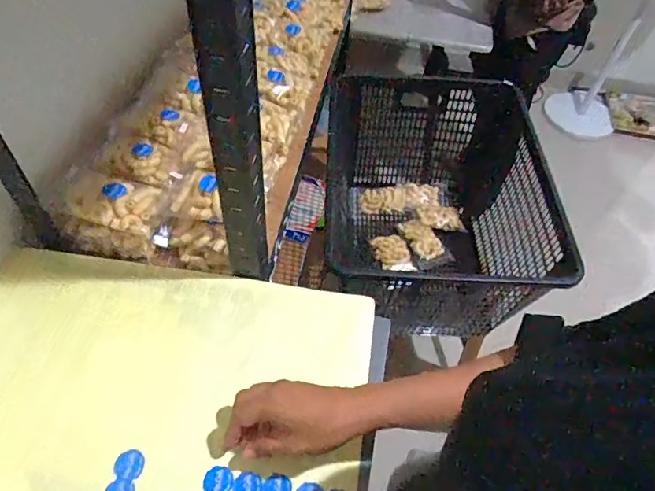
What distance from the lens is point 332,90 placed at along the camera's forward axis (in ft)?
3.49

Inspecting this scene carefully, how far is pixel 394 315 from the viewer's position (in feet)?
3.48

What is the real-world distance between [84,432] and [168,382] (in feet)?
0.32

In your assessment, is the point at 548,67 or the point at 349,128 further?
the point at 548,67

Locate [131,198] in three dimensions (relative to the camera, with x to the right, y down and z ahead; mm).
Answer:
(-254, -61, 627)

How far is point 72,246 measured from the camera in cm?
60.6

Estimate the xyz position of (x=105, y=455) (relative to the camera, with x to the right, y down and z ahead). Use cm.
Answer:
(-22.9, 21.7, 49.9)

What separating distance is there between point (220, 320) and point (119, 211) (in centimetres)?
19.0

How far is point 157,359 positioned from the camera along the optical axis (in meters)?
0.57

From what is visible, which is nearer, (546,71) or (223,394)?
(223,394)

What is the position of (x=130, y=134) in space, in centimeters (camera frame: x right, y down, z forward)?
(-28.6, -16.0, 70.2)

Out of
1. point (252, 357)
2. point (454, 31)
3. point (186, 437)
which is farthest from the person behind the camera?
point (454, 31)

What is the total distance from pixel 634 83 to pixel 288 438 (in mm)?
2485

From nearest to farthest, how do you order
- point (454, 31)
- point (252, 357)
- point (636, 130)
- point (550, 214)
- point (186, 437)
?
point (186, 437) → point (252, 357) → point (550, 214) → point (454, 31) → point (636, 130)

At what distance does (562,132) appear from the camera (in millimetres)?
2026

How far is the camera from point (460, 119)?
44.06 inches

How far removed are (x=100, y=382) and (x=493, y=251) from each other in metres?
0.82

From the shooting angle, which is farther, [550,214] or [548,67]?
[548,67]

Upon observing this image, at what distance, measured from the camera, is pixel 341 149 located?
116.5cm

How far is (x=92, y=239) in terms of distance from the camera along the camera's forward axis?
24.08 inches

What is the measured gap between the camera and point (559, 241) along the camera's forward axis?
0.83 meters

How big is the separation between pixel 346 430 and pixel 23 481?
0.32 metres

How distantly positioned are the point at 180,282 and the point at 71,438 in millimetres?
202
